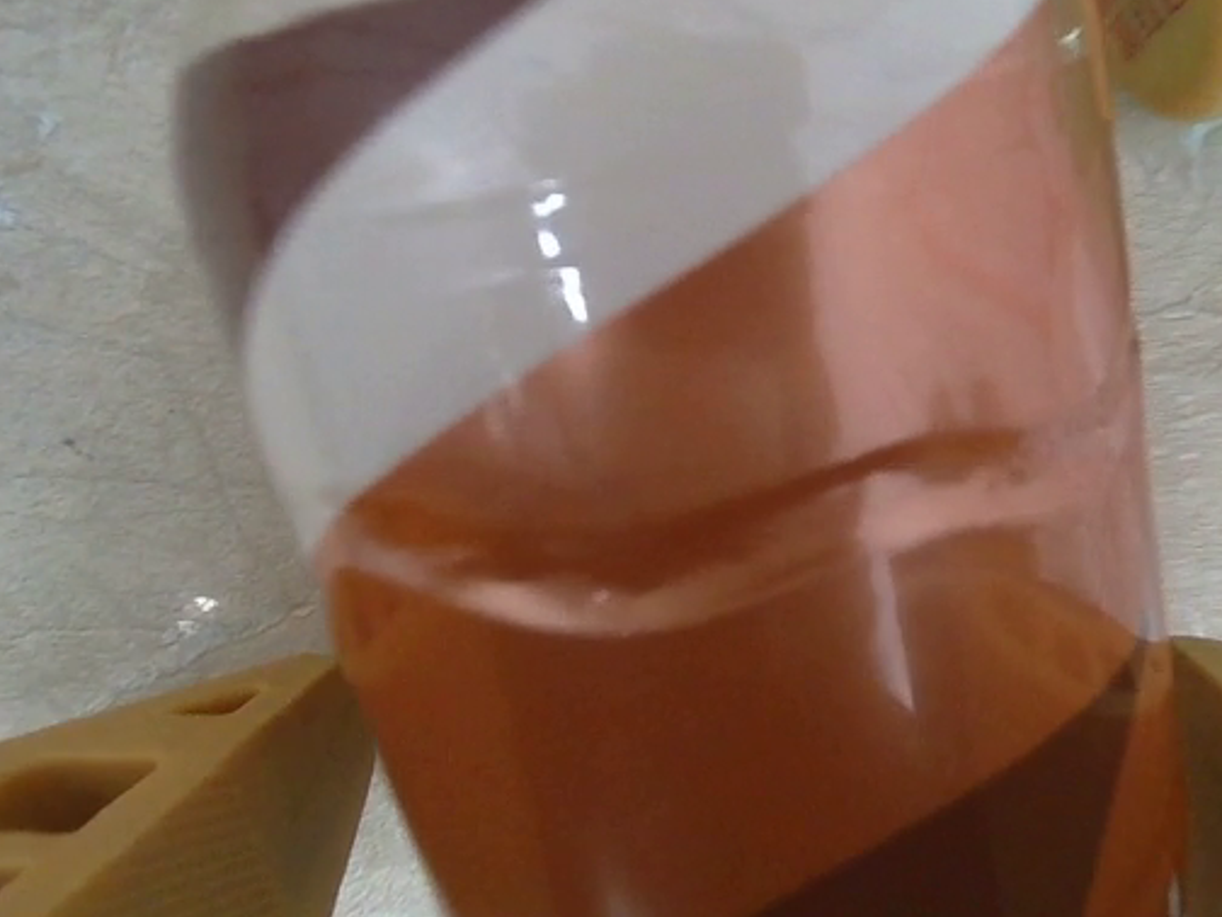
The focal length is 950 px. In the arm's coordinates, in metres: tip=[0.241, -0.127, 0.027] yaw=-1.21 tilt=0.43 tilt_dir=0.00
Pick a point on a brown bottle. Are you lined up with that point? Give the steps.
Brown bottle: at (747, 496)
Where the gripper would land: (745, 688)
Offset right in the picture ~ -0.004 m
Offset up in the picture ~ 0.024 m
Picture right, in the arm's axes = (cos(yaw), sin(yaw)) = (cos(-1.21), sin(-1.21)) = (0.353, -0.936)
Picture up, in the arm's axes = (-sin(yaw), cos(yaw)) = (0.936, 0.353)
Move = offset right * picture right + offset up * picture up = -0.004 * (0.353, -0.936) + 0.024 * (0.936, 0.353) = (0.021, 0.012) m
Goal = tip + move = (0.241, -0.127) + (0.021, 0.012) = (0.262, -0.115) m
Length of the move = sqrt(0.021**2 + 0.012**2) = 0.024 m
Lined up (within 0.02 m)? 0.024 >= 0.02, so no
